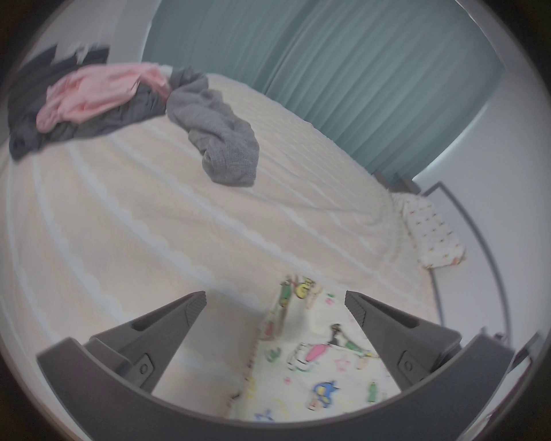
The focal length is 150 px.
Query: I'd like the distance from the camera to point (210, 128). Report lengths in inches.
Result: 7.5
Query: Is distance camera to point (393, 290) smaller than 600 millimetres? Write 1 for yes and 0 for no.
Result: 1
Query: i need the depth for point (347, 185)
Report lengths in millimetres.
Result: 520
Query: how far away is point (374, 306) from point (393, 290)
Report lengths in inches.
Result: 15.3
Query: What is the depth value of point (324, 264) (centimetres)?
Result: 23.2
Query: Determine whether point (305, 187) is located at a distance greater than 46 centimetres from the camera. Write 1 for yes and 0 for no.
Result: 0
